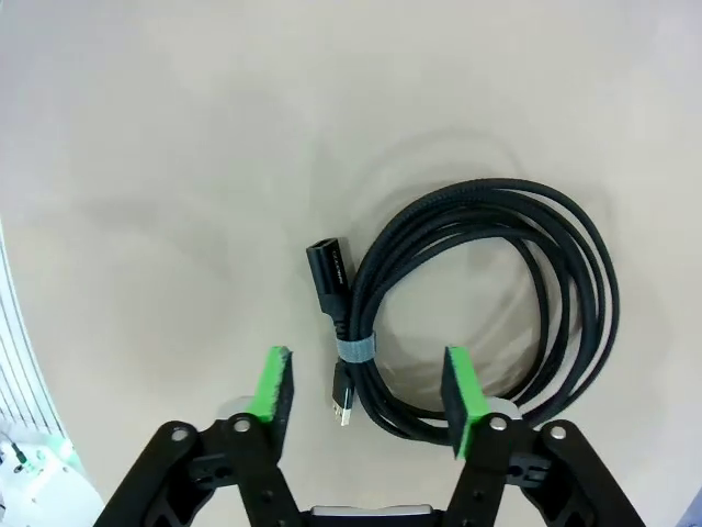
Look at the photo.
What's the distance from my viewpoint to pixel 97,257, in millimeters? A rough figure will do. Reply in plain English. 186 millimetres, roughly.
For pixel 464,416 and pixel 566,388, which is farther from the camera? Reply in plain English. The farther one is pixel 566,388.
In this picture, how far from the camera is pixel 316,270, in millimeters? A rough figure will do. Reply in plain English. 170 millimetres.
